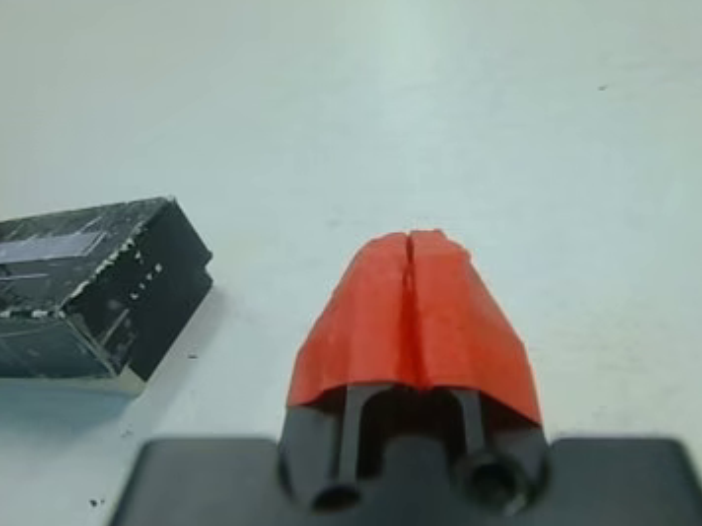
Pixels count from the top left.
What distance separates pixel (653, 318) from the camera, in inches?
5.3
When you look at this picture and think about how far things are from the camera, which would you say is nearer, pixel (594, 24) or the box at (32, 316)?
box at (32, 316)
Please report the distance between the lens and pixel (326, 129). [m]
0.265
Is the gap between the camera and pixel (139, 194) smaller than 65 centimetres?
Yep.
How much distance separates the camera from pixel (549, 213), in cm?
17.8
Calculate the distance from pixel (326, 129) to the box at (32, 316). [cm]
14.6
